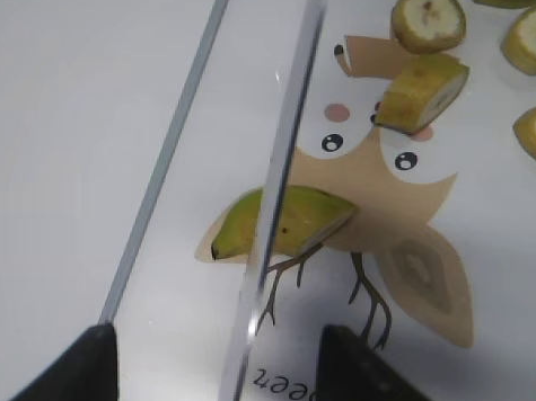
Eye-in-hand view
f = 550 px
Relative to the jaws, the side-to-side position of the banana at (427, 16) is 10.7 centimeters right.
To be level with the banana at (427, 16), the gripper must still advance 19.6 centimeters.
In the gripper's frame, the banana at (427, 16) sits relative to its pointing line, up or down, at 7.1 centimeters up.
